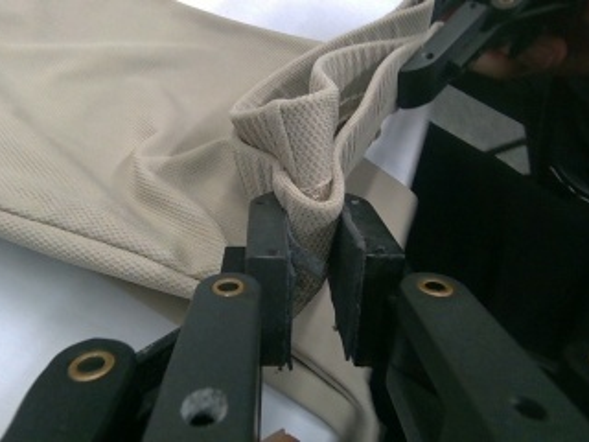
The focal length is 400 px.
For this image, determine the depth of the gathered cloth near (57, 139). Give it in centimetres. Tell me briefly.
Roughly 15.5cm from the viewpoint.
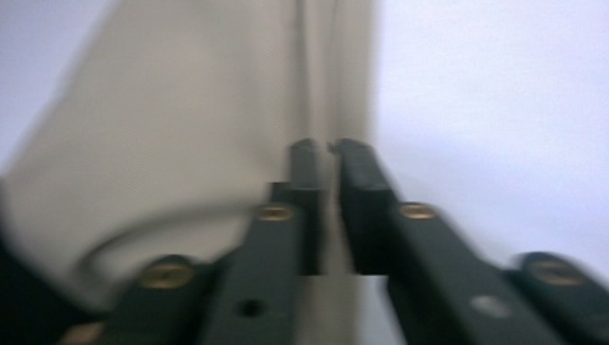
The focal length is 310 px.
For this image, determine the depth of the cloth near (316, 86). Give it in centimetres. Tell me briefly.
Roughly 15.3cm from the viewpoint.
